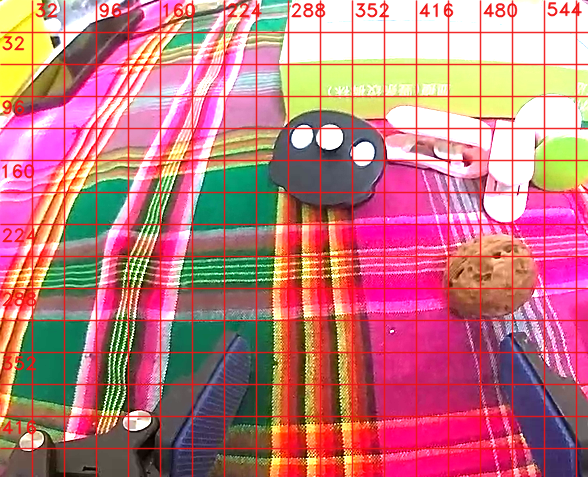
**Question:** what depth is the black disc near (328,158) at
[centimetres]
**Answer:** 15.5 cm

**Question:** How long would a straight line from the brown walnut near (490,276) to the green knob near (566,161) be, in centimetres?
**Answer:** 7.5 cm

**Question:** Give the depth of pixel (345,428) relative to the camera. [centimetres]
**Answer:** 10.5 cm

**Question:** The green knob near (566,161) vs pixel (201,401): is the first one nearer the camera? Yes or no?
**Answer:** no

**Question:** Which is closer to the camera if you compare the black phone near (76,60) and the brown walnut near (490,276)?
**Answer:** the brown walnut

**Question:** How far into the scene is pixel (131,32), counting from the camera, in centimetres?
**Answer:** 34.2 cm

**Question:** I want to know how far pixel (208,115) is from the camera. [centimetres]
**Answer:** 21.6 cm

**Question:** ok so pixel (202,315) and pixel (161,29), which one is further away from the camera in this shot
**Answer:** pixel (161,29)

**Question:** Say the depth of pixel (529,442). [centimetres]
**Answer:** 7.7 cm

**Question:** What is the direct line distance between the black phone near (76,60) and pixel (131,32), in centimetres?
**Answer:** 6.8 cm

